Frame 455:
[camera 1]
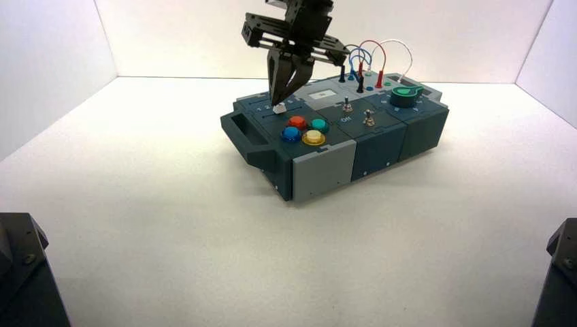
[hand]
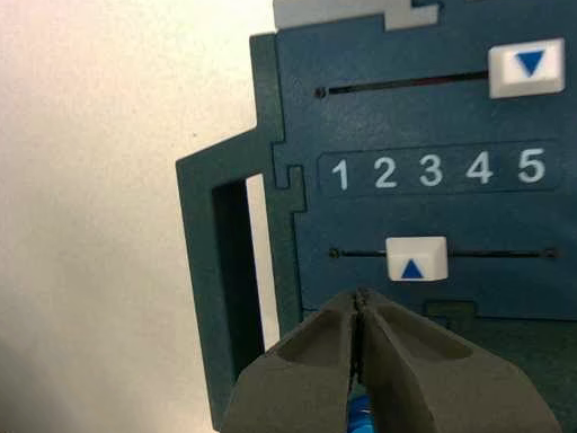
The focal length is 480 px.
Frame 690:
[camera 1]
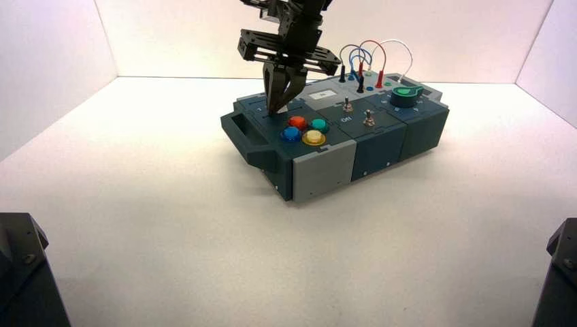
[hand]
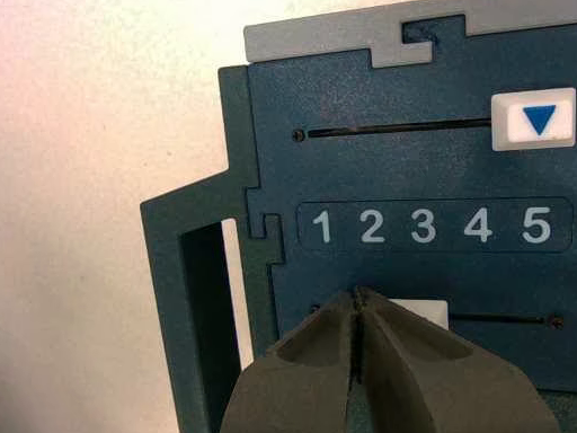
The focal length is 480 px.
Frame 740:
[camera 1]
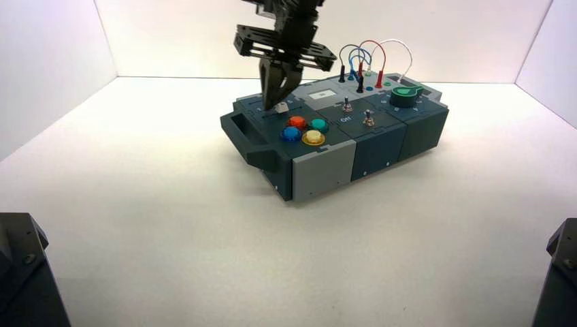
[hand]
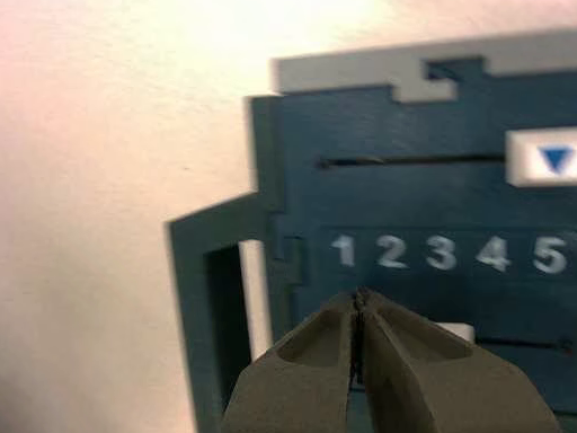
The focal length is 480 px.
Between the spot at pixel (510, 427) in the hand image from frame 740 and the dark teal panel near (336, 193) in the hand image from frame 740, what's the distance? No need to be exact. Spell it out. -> nine centimetres
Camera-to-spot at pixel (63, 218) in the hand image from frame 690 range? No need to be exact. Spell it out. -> thirty centimetres
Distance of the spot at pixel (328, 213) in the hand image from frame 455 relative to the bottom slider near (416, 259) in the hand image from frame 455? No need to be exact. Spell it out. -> three centimetres
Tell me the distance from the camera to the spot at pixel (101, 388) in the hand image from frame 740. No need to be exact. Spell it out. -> thirty-three centimetres
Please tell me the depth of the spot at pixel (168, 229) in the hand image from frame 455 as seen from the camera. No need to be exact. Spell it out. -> thirty centimetres
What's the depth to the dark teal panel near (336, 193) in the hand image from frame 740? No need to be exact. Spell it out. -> fifteen centimetres
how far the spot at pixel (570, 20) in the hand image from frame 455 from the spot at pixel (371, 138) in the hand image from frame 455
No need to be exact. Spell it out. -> seven centimetres
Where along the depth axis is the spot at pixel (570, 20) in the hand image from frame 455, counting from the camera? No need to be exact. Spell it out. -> thirteen centimetres
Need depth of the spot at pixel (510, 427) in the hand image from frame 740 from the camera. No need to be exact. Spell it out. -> seven centimetres
